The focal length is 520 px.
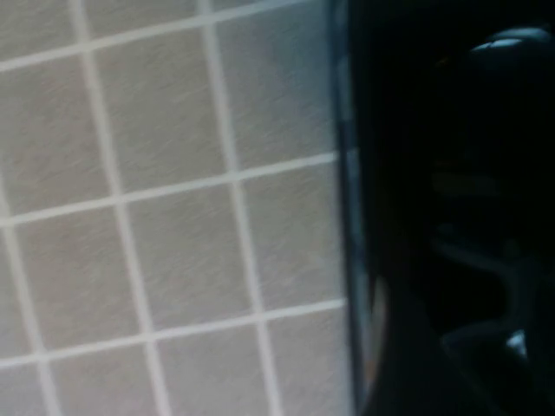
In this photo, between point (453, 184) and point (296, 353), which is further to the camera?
point (296, 353)

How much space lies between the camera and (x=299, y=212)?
171 mm

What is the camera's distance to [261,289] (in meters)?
0.18

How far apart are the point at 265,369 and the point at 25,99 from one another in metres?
0.12

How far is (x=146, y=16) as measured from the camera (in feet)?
0.53

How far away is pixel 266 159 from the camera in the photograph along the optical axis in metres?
0.17

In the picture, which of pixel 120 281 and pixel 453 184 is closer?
pixel 453 184

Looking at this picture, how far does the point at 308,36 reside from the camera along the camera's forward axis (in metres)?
0.16

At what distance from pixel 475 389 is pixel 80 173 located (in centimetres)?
14.0

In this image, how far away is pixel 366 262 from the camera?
173mm

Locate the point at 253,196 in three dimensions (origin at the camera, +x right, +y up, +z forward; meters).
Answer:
(-0.005, 0.006, 0.171)

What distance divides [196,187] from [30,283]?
6.8cm

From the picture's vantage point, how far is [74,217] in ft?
0.57

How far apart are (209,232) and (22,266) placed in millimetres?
66

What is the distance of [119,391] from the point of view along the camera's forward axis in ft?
0.61

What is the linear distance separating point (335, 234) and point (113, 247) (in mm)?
75

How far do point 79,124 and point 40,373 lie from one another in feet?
0.29

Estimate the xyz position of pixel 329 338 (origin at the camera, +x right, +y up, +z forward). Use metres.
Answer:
(0.020, -0.043, 0.180)

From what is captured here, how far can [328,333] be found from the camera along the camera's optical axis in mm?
180

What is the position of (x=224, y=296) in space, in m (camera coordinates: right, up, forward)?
(-0.016, -0.028, 0.178)
